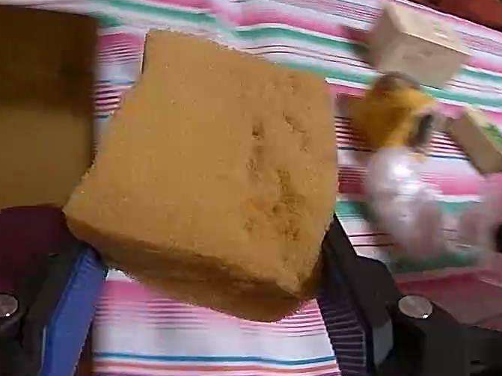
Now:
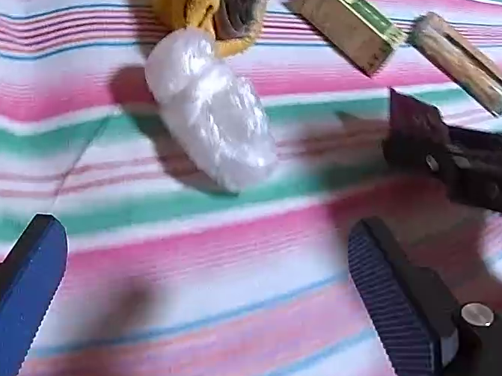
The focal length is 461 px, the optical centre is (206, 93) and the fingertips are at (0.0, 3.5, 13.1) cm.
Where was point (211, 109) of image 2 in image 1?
[410, 203]
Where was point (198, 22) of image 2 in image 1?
[398, 141]
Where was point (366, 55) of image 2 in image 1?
[491, 166]
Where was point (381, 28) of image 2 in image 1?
out of view
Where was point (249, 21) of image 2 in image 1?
[424, 140]
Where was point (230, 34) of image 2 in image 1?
[414, 148]
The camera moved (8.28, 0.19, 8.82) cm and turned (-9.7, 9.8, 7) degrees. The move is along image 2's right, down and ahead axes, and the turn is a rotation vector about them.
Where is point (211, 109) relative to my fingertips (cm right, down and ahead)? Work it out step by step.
Match in image 1: (410, 203)
Lens distortion: too large to triangulate
Depth ~ 19.8 cm
Right of the camera = (x - centre x) * depth / focal length = (211 - 206) * 19.8 / 461 = 0.2 cm
Down from the camera = (y - centre y) * depth / focal length = (109 - 93) * 19.8 / 461 = 0.7 cm
Offset = (right, down, depth) - fingertips = (0.2, 0.7, 19.8) - (0.0, 3.5, 13.1) = (0.2, -2.8, 6.7) cm
If I closed now, would that point be between the fingertips? no
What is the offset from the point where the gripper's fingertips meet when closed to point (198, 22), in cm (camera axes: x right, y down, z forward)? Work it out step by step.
Match in image 1: (398, 141)
Lens distortion: too large to triangulate
Depth ~ 22.6 cm
Right of the camera = (x - centre x) * depth / focal length = (198 - 206) * 22.6 / 461 = -0.4 cm
Down from the camera = (y - centre y) * depth / focal length = (22 - 93) * 22.6 / 461 = -3.5 cm
Offset = (right, down, depth) - fingertips = (-0.4, -3.5, 22.6) - (0.0, 3.5, 13.1) = (-0.4, -7.0, 9.5) cm
If I closed now, would that point be between the fingertips? no
